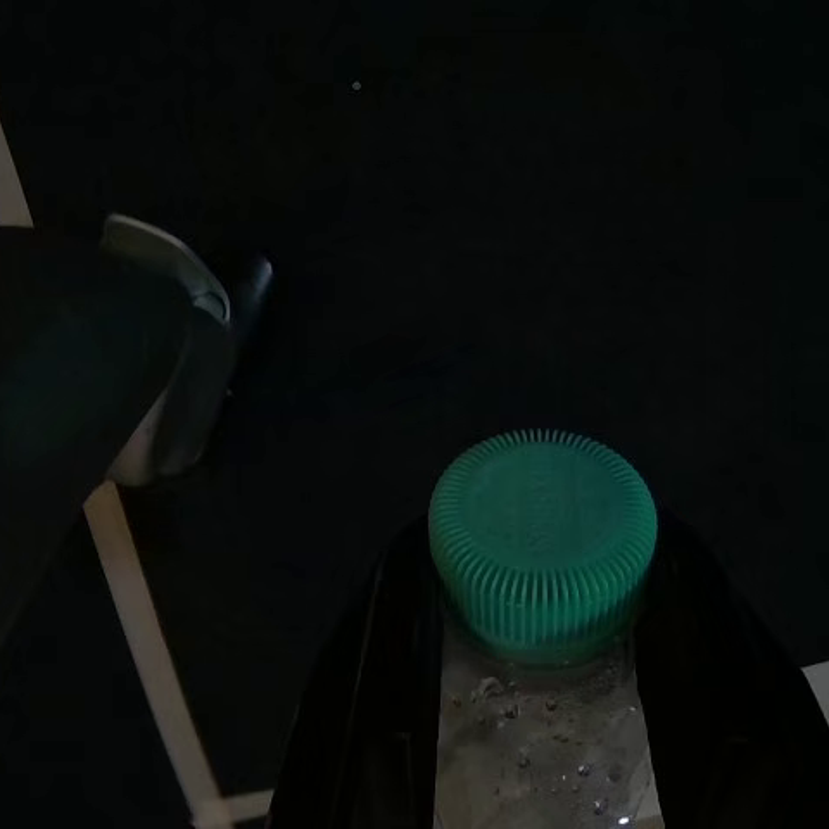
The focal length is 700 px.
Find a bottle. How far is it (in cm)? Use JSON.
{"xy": [546, 569], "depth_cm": 7.7}
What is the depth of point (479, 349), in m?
0.63
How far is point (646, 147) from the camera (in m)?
0.59
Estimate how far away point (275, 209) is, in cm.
55.1
